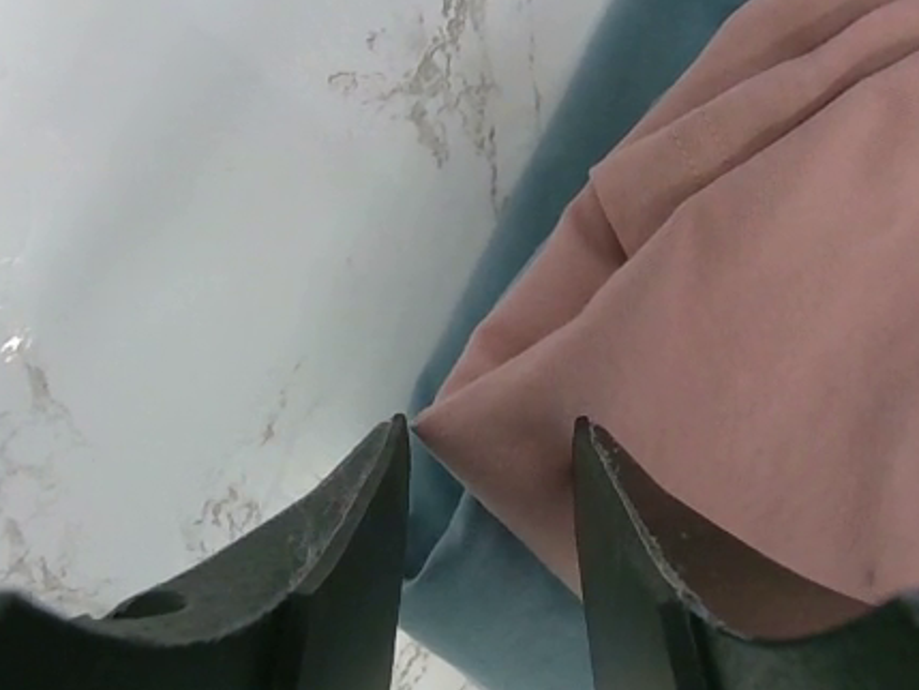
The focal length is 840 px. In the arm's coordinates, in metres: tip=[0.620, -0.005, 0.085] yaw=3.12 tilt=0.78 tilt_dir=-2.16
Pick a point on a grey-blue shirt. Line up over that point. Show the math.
Grey-blue shirt: pixel (654, 50)
Where the gripper would land: (480, 438)
Error right in the image: about 0.071 m
Error up in the image: about 0.074 m
Image right, in the arm's axes = (cos(yaw), sin(yaw)) = (cos(3.12), sin(3.12)) = (-1.000, 0.022)
Image up, in the arm's axes = (-sin(yaw), cos(yaw)) = (-0.022, -1.000)
Move = error right * image right + error up * image up = 0.071 * (-1.000, 0.022) + 0.074 * (-0.022, -1.000) = (-0.073, -0.072) m
New position = tip + move = (0.620, -0.005) + (-0.073, -0.072) = (0.547, -0.077) m
Distance to move = sqrt((-0.073)^2 + (-0.072)^2) = 0.103 m
Lined up before the move (within 0.02 m)? 0.103 >= 0.02, so no
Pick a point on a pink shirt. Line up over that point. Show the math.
Pink shirt: pixel (890, 241)
Where the gripper would land: (480, 438)
Error right in the image: about 0.078 m
Error up in the image: about 0.034 m
Image right, in the arm's axes = (cos(yaw), sin(yaw)) = (cos(3.12), sin(3.12)) = (-1.000, 0.022)
Image up, in the arm's axes = (-sin(yaw), cos(yaw)) = (-0.022, -1.000)
Move = error right * image right + error up * image up = 0.078 * (-1.000, 0.022) + 0.034 * (-0.022, -1.000) = (-0.079, -0.032) m
New position = tip + move = (0.620, -0.005) + (-0.079, -0.032) = (0.541, -0.037) m
Distance to move = sqrt((-0.079)^2 + (-0.032)^2) = 0.085 m
Lined up before the move (within 0.02 m)? 0.085 >= 0.02, so no
